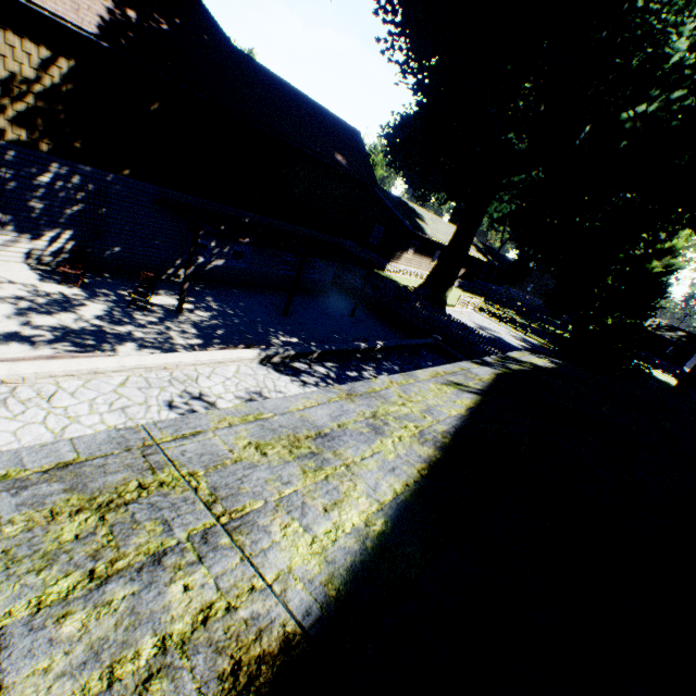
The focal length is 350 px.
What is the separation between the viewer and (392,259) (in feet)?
105

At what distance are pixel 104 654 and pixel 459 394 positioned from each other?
156 inches

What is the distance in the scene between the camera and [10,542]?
1333 mm

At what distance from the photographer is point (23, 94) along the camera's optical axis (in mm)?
9438

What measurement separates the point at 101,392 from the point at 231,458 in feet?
18.7

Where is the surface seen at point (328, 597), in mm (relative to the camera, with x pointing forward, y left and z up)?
(1420, 78, -1018)

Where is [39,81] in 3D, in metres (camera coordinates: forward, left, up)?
(9.51, 8.42, 7.29)

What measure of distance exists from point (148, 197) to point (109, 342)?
6313 millimetres

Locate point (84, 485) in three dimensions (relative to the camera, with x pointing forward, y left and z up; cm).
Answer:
(167, 126, -66)

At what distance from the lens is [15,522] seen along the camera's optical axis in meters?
1.41

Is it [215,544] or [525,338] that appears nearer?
[215,544]

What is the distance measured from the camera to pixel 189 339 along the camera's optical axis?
36.3 feet

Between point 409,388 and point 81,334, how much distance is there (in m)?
9.37

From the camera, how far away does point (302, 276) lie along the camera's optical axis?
1989cm

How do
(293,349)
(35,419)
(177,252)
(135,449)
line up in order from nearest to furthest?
(135,449) → (35,419) → (293,349) → (177,252)

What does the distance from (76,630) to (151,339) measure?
1044 cm

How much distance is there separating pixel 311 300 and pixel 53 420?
48.9 ft

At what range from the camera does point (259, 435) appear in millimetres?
2430

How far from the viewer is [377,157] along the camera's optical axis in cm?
5203

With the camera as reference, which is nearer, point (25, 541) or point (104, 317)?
point (25, 541)

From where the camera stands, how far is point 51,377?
608 centimetres

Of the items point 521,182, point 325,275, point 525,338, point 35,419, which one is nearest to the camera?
point 35,419

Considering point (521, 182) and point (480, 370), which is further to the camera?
point (521, 182)
